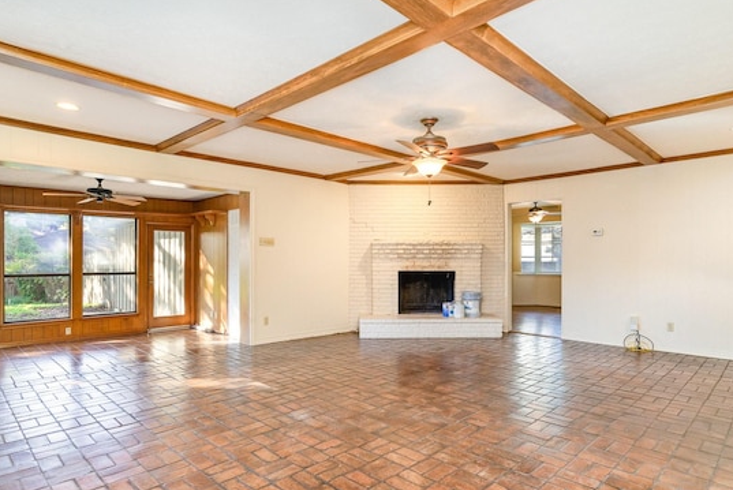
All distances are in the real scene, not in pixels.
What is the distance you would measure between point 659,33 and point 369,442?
313 centimetres

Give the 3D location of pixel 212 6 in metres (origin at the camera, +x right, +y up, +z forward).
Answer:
(-0.81, 1.26, 2.31)

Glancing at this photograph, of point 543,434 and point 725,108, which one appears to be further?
point 725,108

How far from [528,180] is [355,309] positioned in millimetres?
3619

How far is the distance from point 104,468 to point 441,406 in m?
2.49

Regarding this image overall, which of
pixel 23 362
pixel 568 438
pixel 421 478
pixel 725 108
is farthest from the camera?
pixel 23 362

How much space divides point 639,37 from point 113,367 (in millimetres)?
5867

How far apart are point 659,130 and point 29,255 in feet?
28.2

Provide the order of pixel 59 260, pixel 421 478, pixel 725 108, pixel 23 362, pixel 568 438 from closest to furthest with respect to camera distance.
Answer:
pixel 421 478, pixel 568 438, pixel 725 108, pixel 23 362, pixel 59 260

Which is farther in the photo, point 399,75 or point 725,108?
point 725,108

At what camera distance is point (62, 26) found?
251 cm

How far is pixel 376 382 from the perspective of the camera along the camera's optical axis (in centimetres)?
432

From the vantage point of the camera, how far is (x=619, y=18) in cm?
239

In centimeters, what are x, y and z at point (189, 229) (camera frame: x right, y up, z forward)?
(-338, 27, 818)

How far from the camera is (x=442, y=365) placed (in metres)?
5.03

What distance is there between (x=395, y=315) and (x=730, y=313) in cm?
447

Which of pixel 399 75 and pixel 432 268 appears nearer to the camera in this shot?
pixel 399 75

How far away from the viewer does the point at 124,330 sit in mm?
7408

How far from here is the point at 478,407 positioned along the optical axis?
11.8 feet

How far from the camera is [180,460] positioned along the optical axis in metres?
2.68

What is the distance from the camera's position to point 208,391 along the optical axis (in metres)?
4.11

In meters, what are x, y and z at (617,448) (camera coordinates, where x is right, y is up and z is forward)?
(1.69, -1.37, 2.82)

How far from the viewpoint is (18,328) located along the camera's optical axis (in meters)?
6.36
